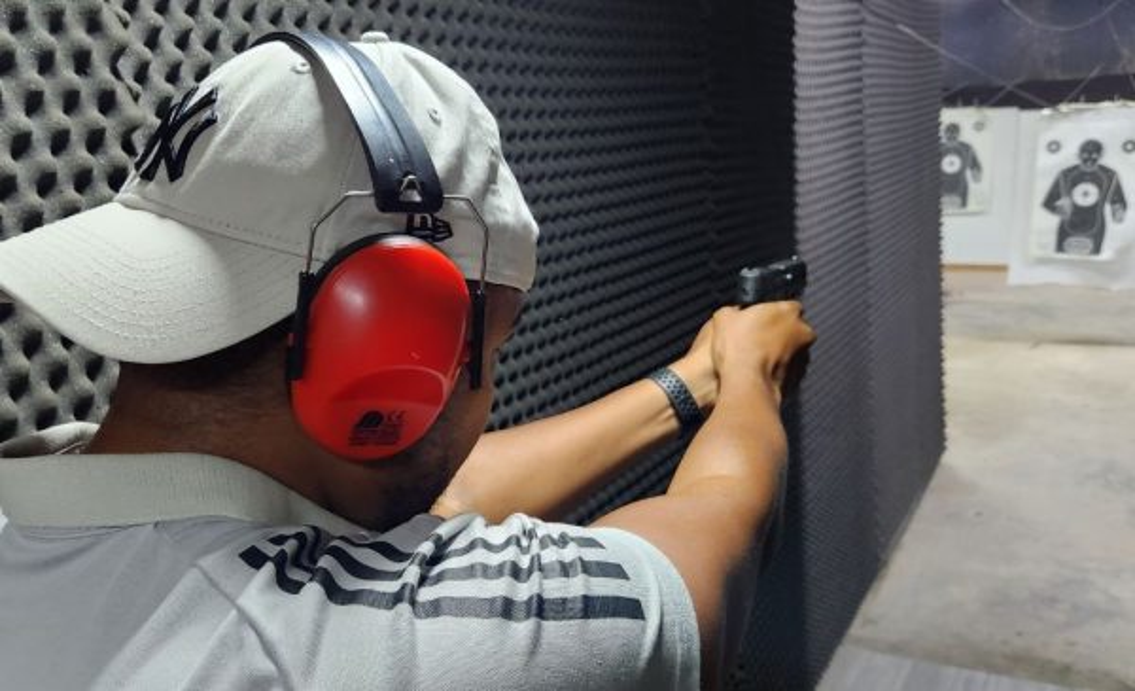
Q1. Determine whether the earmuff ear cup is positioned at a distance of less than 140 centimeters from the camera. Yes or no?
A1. yes

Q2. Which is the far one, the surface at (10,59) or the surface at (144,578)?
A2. Depth comparison of the surface at (10,59) and the surface at (144,578): the farther is the surface at (10,59).

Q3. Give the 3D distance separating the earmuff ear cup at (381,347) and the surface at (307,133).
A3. The segment joining the earmuff ear cup at (381,347) and the surface at (307,133) has a length of 10.7 centimeters.

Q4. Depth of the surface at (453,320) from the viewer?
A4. From where the picture was taken, the surface at (453,320) is about 74.0 centimeters away.

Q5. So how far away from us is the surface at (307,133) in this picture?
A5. The distance between the lens and the surface at (307,133) is 72.4 centimeters.

